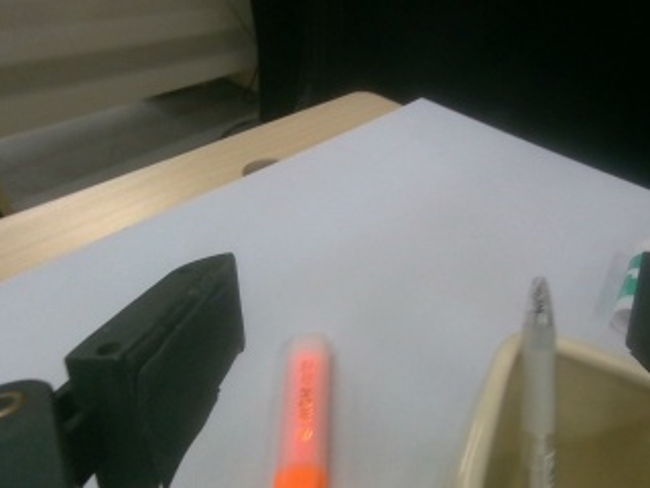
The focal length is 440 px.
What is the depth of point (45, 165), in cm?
143.5
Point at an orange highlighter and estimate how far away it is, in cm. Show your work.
Pixel: (303, 405)
Opposite edges: (285, 411), (330, 412)
Span in pixels = √((330 - 285)² + (412 - 411)²) = 45 px
Real span ≈ 2.3 cm
Depth = focal length · real span / span in pixels = 440 · 2.3 / 45 = 22.5 cm
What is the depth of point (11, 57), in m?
1.094
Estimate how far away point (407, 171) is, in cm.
44.5
